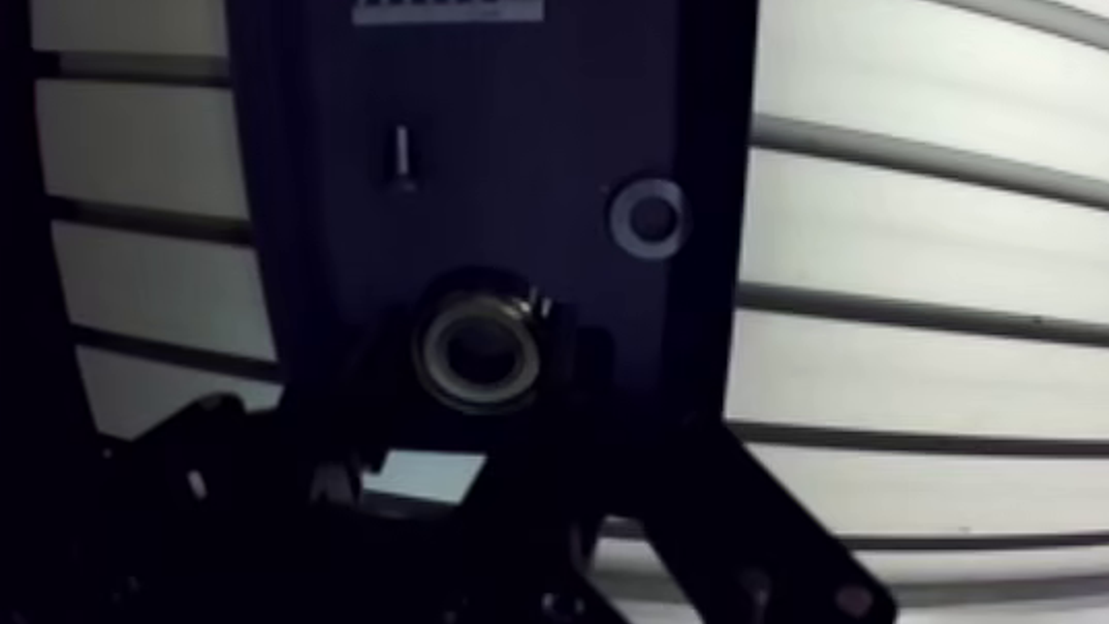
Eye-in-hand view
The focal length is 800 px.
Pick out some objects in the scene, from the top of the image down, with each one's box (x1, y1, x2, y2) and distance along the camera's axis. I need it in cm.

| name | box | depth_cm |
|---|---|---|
| small metal bolt | [384, 124, 417, 192] | 20.3 |
| metal washer | [609, 178, 690, 260] | 21.2 |

